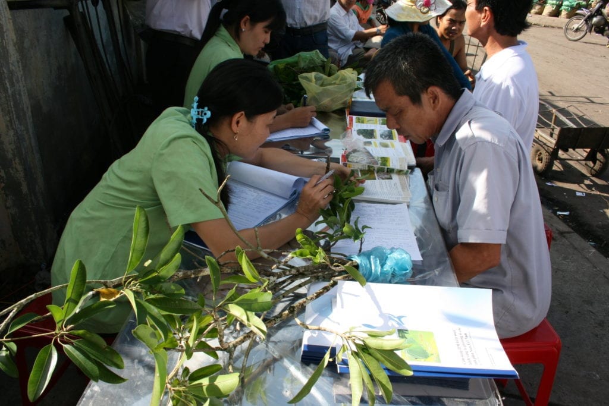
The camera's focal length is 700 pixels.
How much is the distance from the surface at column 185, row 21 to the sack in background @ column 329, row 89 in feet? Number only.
3.1
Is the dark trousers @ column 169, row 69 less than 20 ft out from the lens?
yes
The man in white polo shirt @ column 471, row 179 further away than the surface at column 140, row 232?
yes
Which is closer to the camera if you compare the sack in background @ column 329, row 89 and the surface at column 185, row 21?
sack in background @ column 329, row 89
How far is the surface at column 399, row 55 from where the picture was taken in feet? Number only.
6.1
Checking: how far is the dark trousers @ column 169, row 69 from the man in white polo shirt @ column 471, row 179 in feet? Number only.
6.7
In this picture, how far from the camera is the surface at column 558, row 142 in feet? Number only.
12.8
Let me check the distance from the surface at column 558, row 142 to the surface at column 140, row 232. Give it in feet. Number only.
10.4
